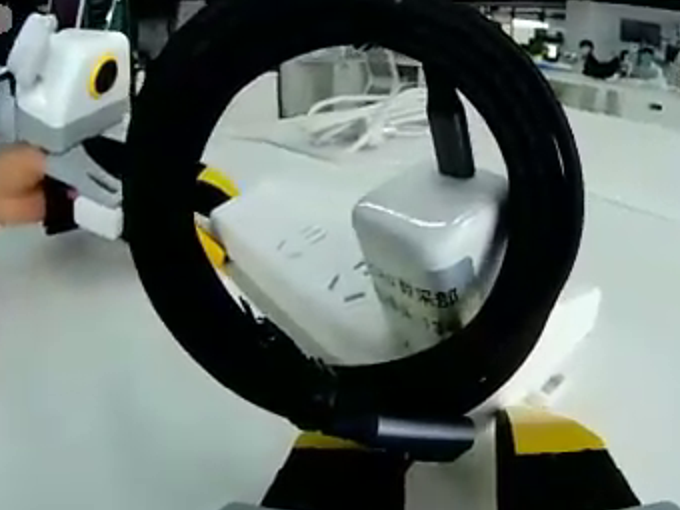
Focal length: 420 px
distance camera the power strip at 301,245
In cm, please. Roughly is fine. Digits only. 20
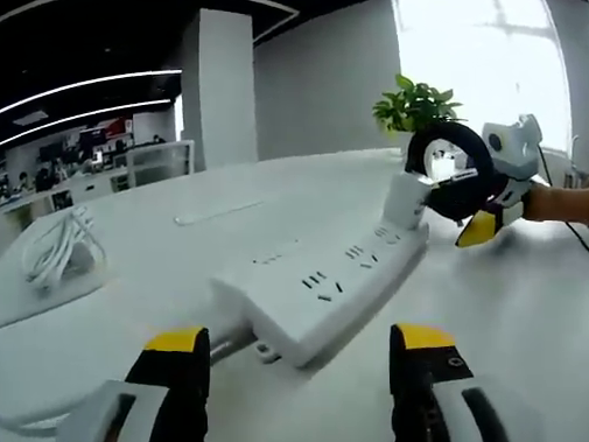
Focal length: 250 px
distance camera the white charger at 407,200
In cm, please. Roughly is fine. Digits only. 22
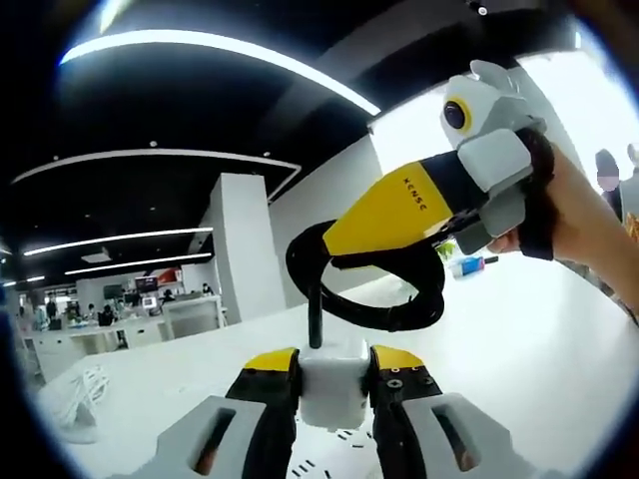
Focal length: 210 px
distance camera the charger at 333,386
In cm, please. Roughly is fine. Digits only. 9
